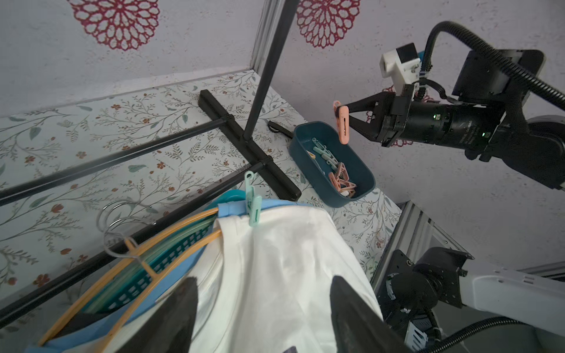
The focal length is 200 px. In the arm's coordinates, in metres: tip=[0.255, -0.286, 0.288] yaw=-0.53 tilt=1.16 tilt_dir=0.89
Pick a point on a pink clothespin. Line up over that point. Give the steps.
Pink clothespin: at (343, 125)
Going straight down, the gripper lands at: (225, 315)
Gap right in the image ≈ 0.151 m
Gap up in the image ≈ 0.244 m
Image right, in the arm's axes = (cos(yaw), sin(yaw)) = (cos(-0.53), sin(-0.53)) = (0.863, -0.506)
Image up, in the arm's axes = (-sin(yaw), cos(yaw)) = (0.506, 0.863)
Move = gap right × image right + gap up × image up = 0.151 × (0.863, -0.506) + 0.244 × (0.506, 0.863) = (0.254, 0.134) m
Goal = tip + move = (0.255, -0.286) + (0.254, 0.134) = (0.509, -0.152) m
Length of the move = √(0.254² + 0.134²) = 0.287 m
Lined up before moving (within 0.02 m)? 0.287 ≥ 0.02, so no
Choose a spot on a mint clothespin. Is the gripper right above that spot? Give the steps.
Mint clothespin: at (253, 201)
Going straight down, the gripper lands at: (225, 315)
Gap right in the image ≈ 0.017 m
Gap up in the image ≈ 0.112 m
Image right, in the arm's axes = (cos(yaw), sin(yaw)) = (cos(-0.53), sin(-0.53)) = (0.863, -0.506)
Image up, in the arm's axes = (-sin(yaw), cos(yaw)) = (0.506, 0.863)
Move = gap right × image right + gap up × image up = 0.017 × (0.863, -0.506) + 0.112 × (0.506, 0.863) = (0.071, 0.088) m
Goal = tip + move = (0.255, -0.286) + (0.071, 0.088) = (0.326, -0.198) m
Length of the move = √(0.071² + 0.088²) = 0.113 m
Lined up (within 0.02 m)? 0.113 ≥ 0.02, so no
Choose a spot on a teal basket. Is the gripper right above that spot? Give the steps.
Teal basket: at (159, 268)
Going straight down, the gripper lands at: (225, 315)
Gap right in the image ≈ -0.079 m
Gap up in the image ≈ 0.043 m
Image right, in the arm's axes = (cos(yaw), sin(yaw)) = (cos(-0.53), sin(-0.53)) = (0.863, -0.506)
Image up, in the arm's axes = (-sin(yaw), cos(yaw)) = (0.506, 0.863)
Move = gap right × image right + gap up × image up = -0.079 × (0.863, -0.506) + 0.043 × (0.506, 0.863) = (-0.046, 0.077) m
Goal = tip + move = (0.255, -0.286) + (-0.046, 0.077) = (0.209, -0.209) m
Length of the move = √((-0.046)² + 0.077²) = 0.090 m
Lined up (within 0.02 m)? 0.090 ≥ 0.02, so no
